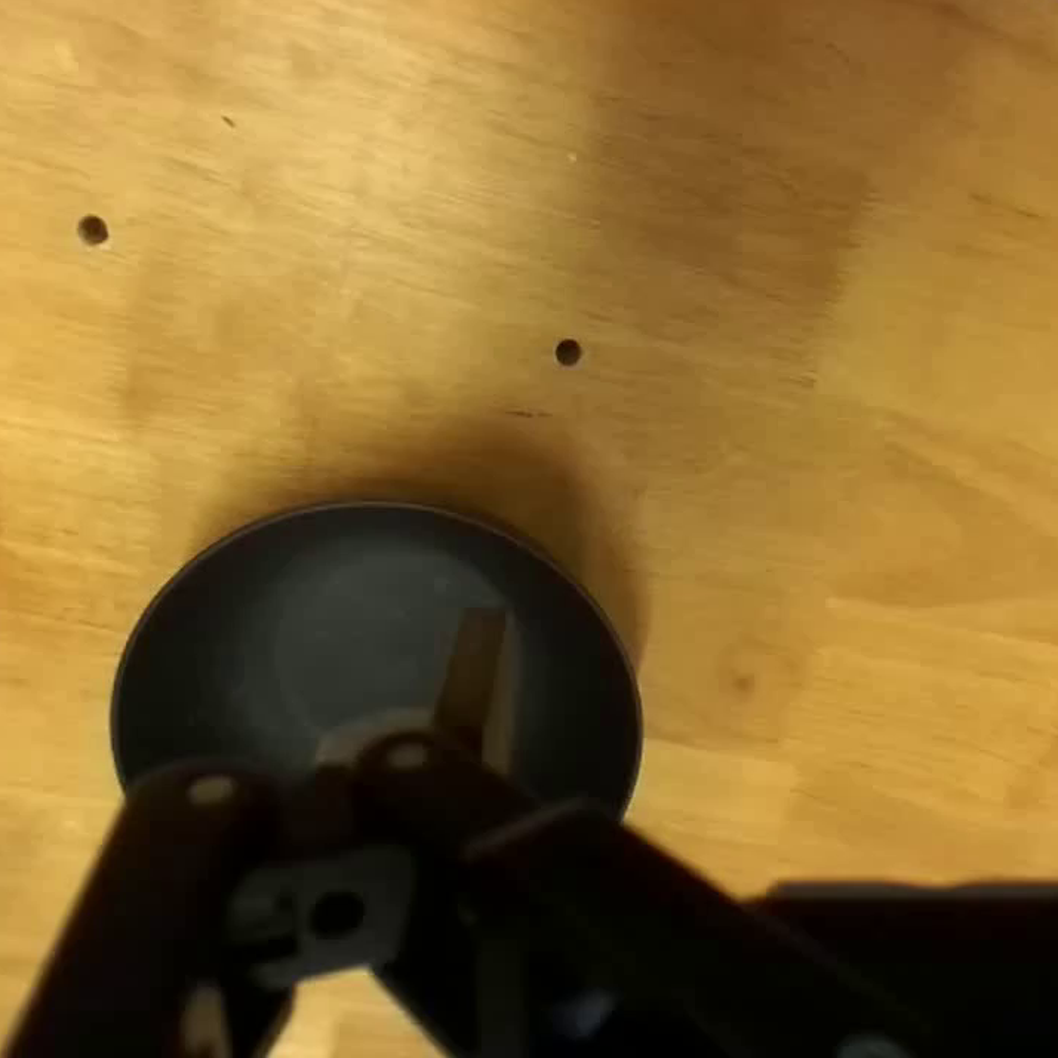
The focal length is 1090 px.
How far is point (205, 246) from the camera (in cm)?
35.7
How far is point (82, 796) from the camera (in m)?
0.427
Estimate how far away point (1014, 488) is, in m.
0.411
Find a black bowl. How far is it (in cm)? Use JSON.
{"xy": [294, 637], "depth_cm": 40.4}
